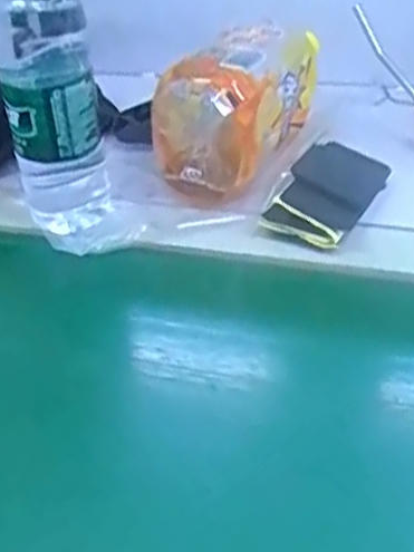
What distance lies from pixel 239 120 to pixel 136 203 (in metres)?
0.107

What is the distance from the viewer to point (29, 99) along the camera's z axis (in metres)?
0.516

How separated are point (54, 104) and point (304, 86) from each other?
0.723ft

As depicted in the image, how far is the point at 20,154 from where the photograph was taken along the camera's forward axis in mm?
560

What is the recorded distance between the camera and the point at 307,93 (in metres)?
0.642

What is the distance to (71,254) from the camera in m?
0.551

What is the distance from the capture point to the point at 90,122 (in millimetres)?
535

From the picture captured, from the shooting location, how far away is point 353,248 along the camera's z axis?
0.548m

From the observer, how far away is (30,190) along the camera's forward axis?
584mm

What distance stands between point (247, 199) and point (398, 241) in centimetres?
12.1

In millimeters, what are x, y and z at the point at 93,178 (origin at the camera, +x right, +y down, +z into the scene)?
(-84, -71, 566)

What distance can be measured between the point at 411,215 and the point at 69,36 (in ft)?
0.891

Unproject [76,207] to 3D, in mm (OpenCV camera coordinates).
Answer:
(-100, -52, 580)

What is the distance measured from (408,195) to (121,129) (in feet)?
0.890

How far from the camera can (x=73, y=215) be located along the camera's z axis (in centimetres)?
58.6

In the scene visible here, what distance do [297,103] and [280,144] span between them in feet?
0.118

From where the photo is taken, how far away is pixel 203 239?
1.841 feet

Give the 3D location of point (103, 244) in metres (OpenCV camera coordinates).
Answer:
(-0.077, -0.023, 0.563)
